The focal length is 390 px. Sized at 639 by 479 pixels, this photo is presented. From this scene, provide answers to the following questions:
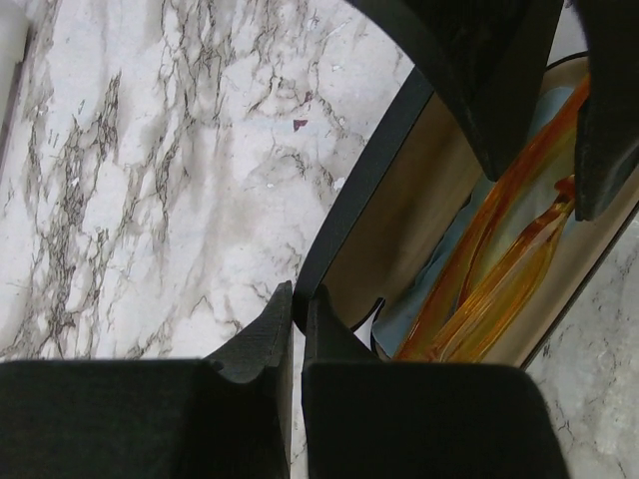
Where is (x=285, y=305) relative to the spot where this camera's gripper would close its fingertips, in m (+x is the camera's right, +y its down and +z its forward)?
(-0.005, 0.000, -0.031)

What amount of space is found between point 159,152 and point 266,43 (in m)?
0.10

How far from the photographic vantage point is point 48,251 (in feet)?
1.01

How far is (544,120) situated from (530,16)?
0.222ft

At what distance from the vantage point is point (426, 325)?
0.16 meters

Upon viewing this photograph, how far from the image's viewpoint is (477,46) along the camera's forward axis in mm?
90

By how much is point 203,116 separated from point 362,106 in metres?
0.11

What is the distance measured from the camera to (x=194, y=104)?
0.26 metres

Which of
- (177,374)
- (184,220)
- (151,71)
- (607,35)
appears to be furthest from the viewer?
(151,71)

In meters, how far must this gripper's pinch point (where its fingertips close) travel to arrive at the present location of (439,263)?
0.06

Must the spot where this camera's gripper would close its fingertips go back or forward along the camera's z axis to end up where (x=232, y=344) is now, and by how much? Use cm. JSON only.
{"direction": "back", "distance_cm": 6.1}

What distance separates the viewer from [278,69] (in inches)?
9.35

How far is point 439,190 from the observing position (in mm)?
157

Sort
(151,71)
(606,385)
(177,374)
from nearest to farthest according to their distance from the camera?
(177,374) < (606,385) < (151,71)

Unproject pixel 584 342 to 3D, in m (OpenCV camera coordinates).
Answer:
(0.107, 0.040, 0.159)

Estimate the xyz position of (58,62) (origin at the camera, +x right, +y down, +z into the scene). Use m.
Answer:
(-0.227, -0.156, 0.332)

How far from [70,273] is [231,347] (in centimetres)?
26.8

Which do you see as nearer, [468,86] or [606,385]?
[468,86]

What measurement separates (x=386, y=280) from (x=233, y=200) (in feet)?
0.38

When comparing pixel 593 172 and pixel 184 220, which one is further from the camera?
pixel 184 220

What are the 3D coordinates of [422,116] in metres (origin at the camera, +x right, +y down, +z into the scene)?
(0.031, -0.040, 0.123)

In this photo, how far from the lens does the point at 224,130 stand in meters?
0.25

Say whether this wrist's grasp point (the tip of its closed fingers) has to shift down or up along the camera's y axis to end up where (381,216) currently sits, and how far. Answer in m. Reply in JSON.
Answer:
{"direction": "up", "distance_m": 0.029}

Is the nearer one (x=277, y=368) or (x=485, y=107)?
(x=277, y=368)

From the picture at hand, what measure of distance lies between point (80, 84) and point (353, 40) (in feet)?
0.78

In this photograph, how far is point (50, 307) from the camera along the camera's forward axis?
11.74 inches

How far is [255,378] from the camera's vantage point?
61 millimetres
